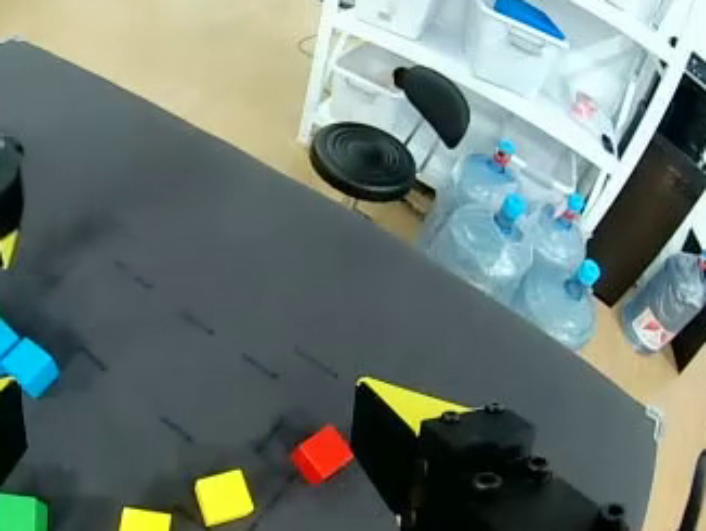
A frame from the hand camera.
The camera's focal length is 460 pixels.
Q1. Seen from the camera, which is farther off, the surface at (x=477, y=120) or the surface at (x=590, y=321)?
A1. the surface at (x=477, y=120)

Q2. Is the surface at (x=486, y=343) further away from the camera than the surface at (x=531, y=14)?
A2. no

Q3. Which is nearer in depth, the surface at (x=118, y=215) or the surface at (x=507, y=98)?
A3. the surface at (x=118, y=215)

